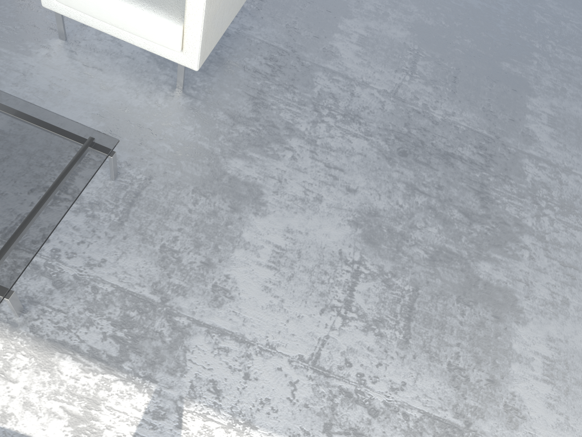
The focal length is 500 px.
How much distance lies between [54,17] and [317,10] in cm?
142

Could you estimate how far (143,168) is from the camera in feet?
6.90

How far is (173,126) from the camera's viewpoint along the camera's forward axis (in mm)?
2256

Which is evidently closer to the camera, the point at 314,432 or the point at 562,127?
the point at 314,432

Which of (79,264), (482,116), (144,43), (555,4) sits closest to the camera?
(79,264)

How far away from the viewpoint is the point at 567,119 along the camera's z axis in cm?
298

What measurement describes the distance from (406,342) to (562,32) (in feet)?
9.00

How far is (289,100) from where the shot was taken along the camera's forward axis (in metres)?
2.51

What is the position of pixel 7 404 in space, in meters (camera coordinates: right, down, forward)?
(-0.86, 0.57, 1.54)

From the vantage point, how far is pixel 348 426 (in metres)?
1.75

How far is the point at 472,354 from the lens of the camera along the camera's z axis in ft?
6.59

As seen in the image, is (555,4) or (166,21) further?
(555,4)

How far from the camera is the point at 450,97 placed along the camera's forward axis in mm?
2828

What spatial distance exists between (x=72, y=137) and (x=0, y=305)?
0.64 metres

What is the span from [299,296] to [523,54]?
2.36 m

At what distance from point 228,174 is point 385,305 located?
863 mm

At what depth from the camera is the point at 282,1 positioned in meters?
2.92

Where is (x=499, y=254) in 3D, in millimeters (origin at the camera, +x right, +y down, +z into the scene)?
(960, 163, 2316)

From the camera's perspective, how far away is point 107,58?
2.38m

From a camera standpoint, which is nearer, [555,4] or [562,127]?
[562,127]

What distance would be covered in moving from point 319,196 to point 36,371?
1.28 m

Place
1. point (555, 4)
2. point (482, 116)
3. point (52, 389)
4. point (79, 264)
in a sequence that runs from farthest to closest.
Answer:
point (555, 4) > point (482, 116) > point (79, 264) > point (52, 389)

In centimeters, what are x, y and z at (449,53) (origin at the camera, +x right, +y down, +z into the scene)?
(96, -99, 305)
